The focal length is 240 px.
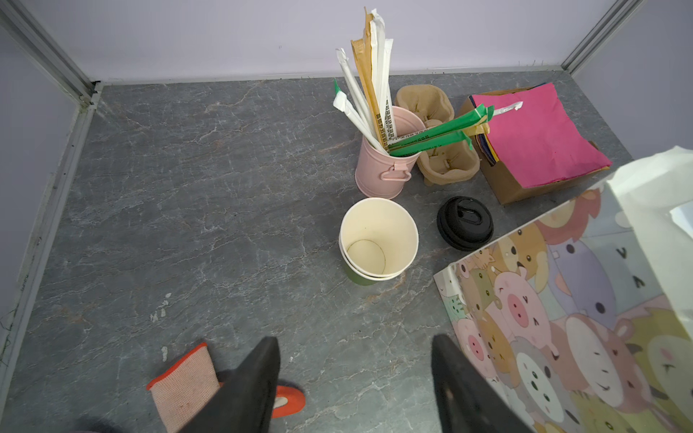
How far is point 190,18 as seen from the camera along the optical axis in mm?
445

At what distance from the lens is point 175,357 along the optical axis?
31.1 cm

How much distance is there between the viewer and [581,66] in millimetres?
639

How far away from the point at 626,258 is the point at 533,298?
0.083 m

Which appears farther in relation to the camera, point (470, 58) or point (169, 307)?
point (470, 58)

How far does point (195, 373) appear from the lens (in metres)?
0.289

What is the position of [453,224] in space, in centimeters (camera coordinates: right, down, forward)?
(17.0, 1.7, 39.6)

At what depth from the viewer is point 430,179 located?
40.8 cm

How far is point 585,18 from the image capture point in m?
0.595

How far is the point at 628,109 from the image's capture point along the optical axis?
55.7 cm

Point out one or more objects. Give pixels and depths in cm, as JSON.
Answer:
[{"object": "black lid", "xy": [465, 223], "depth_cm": 39.4}]

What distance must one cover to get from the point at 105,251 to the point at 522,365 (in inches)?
21.55

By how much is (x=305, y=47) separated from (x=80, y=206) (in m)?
0.483

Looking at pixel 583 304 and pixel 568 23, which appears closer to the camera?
pixel 583 304

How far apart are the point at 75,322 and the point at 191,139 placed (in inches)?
11.81

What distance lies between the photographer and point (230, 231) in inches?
15.14

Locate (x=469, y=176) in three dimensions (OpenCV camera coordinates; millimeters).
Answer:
(201, -59, 408)

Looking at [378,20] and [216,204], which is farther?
[216,204]
